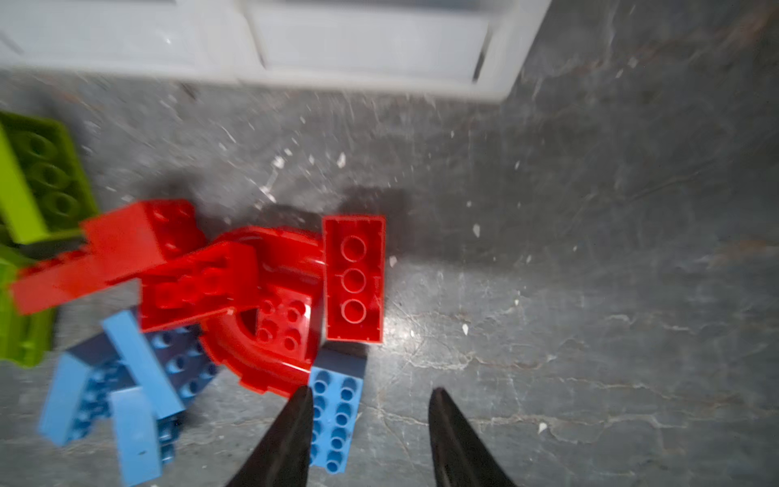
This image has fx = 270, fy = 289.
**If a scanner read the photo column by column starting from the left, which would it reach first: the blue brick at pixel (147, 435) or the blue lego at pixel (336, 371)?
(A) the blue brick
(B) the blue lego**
(A) the blue brick

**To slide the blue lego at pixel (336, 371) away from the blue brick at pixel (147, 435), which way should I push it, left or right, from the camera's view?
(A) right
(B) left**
(A) right

